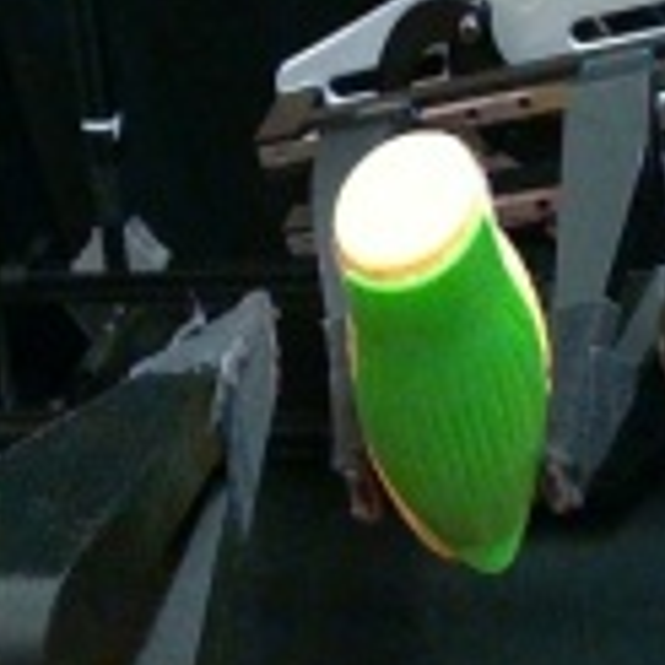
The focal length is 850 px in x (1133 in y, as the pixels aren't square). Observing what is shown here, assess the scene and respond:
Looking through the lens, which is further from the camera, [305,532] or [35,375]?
[35,375]

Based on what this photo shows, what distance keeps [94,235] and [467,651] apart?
0.426 m

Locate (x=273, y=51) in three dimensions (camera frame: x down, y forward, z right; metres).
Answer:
(-0.173, 0.691, -0.048)

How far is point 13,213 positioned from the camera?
0.776m

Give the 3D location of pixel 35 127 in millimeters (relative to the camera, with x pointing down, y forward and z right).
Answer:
(-134, 753, -255)

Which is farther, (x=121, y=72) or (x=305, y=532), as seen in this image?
(x=121, y=72)

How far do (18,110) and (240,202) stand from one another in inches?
8.05

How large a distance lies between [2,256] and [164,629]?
71.3cm

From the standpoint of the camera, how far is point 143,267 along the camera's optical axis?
2.345 ft

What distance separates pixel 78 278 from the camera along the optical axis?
0.711 m

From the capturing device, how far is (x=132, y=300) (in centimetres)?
70.6

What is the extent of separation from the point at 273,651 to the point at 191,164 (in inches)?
14.92

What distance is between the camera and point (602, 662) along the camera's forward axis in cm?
42.3

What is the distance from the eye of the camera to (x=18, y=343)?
2.549ft

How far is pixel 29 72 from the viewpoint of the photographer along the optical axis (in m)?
0.732

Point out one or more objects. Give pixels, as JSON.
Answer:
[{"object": "corn husk", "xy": [440, 359]}]

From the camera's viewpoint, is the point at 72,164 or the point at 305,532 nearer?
the point at 305,532

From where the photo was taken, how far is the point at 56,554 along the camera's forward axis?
8.1cm
